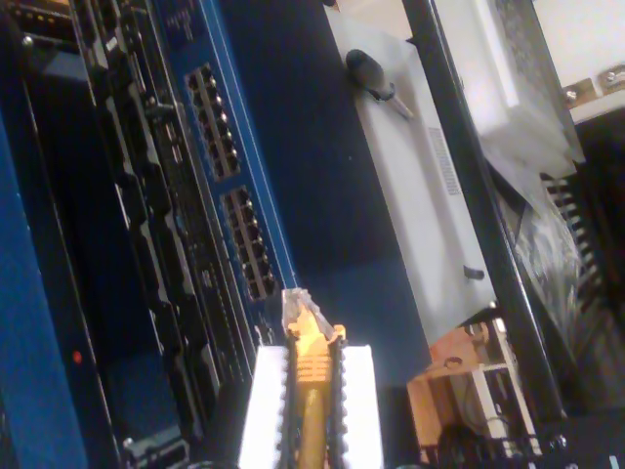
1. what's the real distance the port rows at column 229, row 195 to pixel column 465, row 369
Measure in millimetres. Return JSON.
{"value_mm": 2398}
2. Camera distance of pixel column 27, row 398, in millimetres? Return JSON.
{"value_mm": 515}
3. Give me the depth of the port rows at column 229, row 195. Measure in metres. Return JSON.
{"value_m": 0.457}
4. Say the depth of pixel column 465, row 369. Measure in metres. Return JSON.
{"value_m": 2.655}
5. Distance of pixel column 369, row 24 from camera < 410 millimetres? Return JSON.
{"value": false}
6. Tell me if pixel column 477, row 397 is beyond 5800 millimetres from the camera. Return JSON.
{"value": false}
